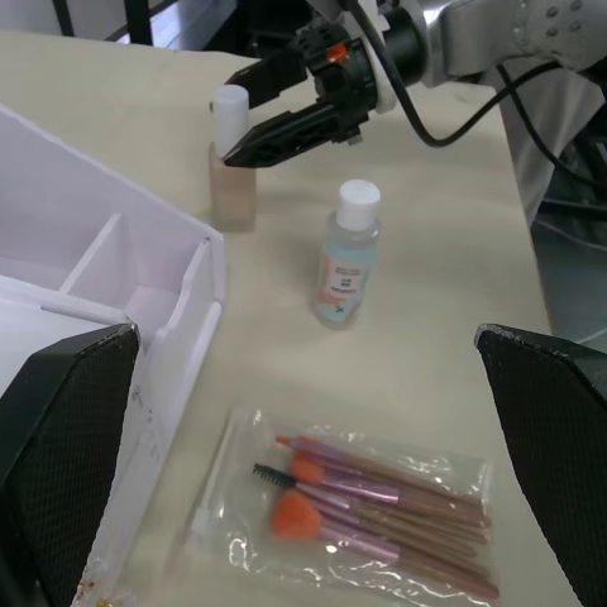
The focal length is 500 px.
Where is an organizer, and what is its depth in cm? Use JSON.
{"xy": [6, 245], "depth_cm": 32.3}
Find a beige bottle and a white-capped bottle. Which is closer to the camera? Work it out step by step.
Beige bottle: pixel (232, 183), depth: about 36.1 cm
White-capped bottle: pixel (353, 226), depth: about 28.2 cm
Comparison: 28.2 < 36.1
Answer: white-capped bottle
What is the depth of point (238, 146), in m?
0.33
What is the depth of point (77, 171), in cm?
27.2
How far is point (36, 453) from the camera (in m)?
0.06
